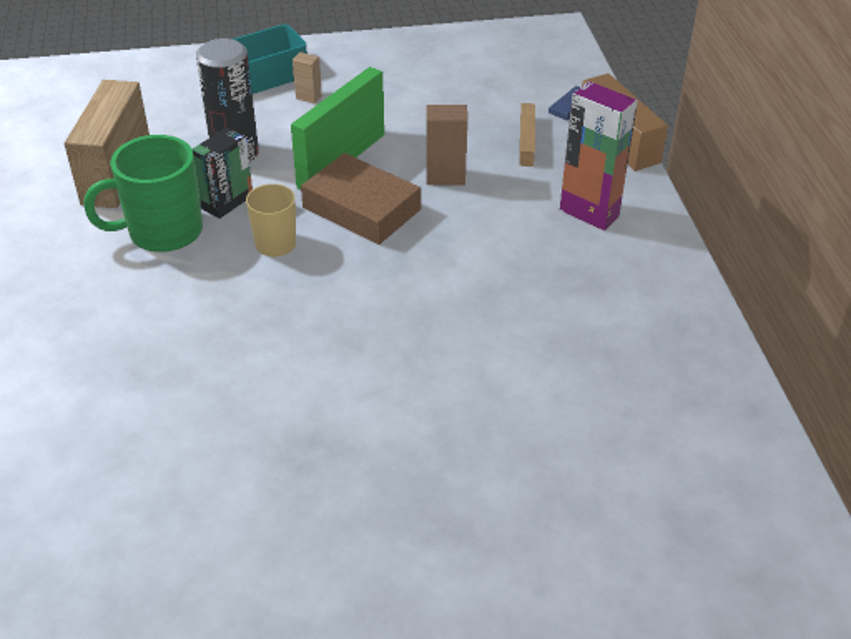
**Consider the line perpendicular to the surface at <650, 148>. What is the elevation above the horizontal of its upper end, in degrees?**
0 degrees

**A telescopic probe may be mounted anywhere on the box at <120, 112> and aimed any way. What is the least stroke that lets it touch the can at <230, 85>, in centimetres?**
7.4 cm

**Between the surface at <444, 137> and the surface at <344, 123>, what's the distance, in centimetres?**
11.3 cm

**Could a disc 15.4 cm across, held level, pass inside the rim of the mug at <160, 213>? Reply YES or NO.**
NO

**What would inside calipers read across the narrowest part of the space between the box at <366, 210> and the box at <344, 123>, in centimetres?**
0.8 cm

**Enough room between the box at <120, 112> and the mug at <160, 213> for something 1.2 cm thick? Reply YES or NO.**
YES

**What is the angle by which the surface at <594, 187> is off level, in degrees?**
90 degrees

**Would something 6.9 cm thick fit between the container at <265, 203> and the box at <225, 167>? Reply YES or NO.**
NO

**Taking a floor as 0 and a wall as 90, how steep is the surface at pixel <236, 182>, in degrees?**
90 degrees

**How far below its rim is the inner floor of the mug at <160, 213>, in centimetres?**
8.5 cm

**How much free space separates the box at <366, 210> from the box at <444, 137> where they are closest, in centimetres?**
3.8 cm

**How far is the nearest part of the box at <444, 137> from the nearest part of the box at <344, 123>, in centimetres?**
7.6 cm

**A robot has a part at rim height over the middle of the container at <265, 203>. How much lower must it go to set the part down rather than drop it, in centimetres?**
5.6 cm

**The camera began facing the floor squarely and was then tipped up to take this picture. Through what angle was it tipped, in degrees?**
46 degrees

